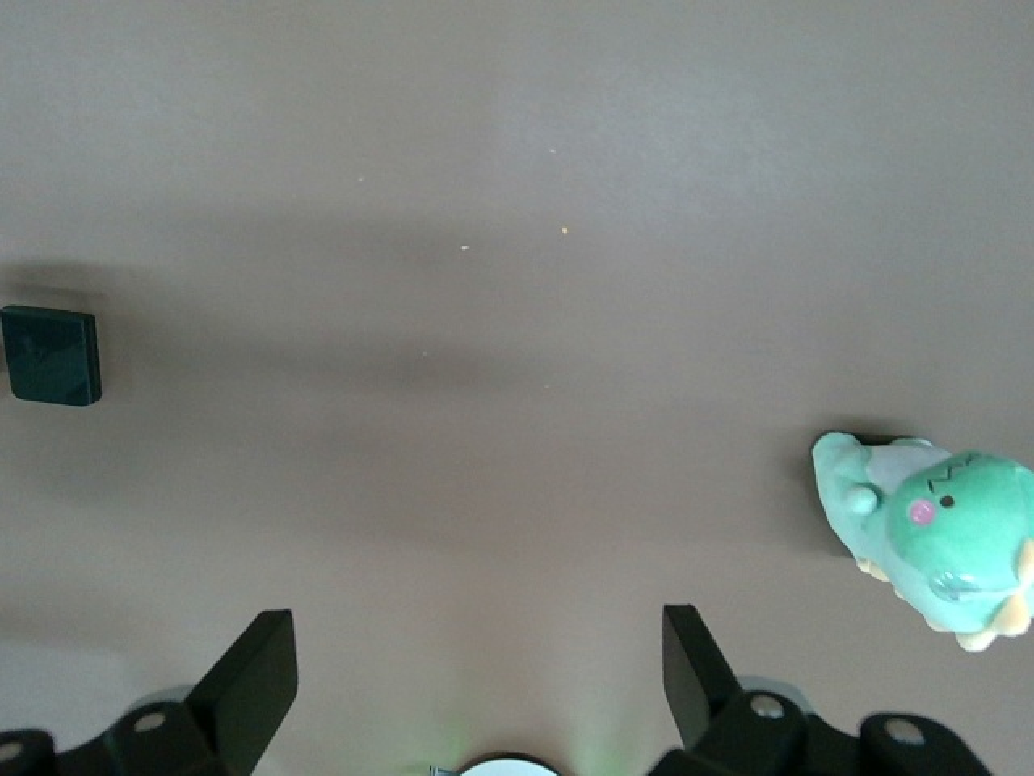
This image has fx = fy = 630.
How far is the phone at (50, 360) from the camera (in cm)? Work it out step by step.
Physical size ≈ 8.6 cm
Opposite edges: (50, 309), (50, 403)
Apparent size = 403 - 309 = 94 px
Distance from the camera = focal length × physical size / apparent size = 630 × 8.6 / 94 = 57.6 cm
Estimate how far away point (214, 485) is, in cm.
59.8
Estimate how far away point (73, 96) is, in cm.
49.2
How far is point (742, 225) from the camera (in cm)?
50.0
